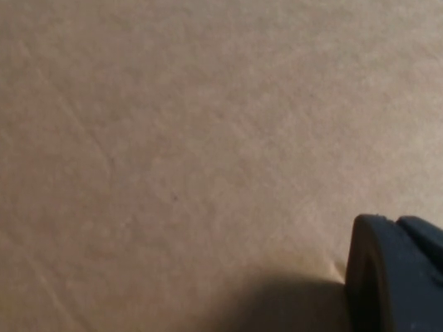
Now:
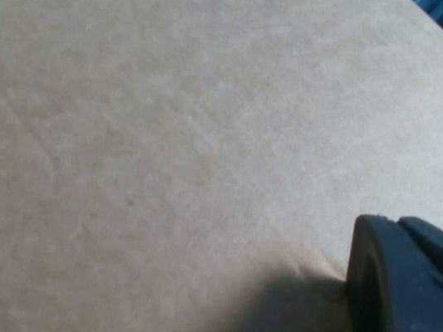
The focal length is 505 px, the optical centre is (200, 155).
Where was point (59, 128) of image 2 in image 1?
[116, 133]
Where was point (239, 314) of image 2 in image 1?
[273, 301]
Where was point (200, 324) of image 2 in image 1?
[235, 308]
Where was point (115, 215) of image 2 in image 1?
[161, 208]
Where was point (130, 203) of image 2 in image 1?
[175, 199]
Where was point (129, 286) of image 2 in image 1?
[170, 270]
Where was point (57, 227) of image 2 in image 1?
[110, 216]
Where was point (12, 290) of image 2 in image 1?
[70, 266]
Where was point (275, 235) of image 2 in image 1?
[312, 233]
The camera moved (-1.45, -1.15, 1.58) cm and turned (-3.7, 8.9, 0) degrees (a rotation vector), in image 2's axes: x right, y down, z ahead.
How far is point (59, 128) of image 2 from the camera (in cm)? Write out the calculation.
Match in image 1: (116, 133)
Lens distortion: small
Without the rotation = (116, 133) rotated by (3.7, -8.9, 0) degrees = (32, 99)
Shift in y = 99 - 128 = -29 px
Pixels from centre = 99 - 155 = -56 px
Depth = (focal length * move down - pixels from centre * move ahead) / shift = (505 * (-1.15) - (-56) * 1.58) / (-29) = (-580.75 - (-88.48)) / (-29) = -492.27 / (-29) = 17.0 cm
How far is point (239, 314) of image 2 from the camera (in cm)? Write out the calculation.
Match in image 1: (273, 301)
Lens distortion: small
Without the rotation = (273, 301) rotated by (3.7, -8.9, 0) degrees = (193, 265)
Shift in y = 265 - 314 = -49 px
Pixels from centre = 265 - 155 = 110 px
Depth = (focal length * move down - pixels from centre * move ahead) / shift = (505 * (-1.15) - 110 * 1.58) / (-49) = (-580.75 - 173.8) / (-49) = -754.55 / (-49) = 15.4 cm
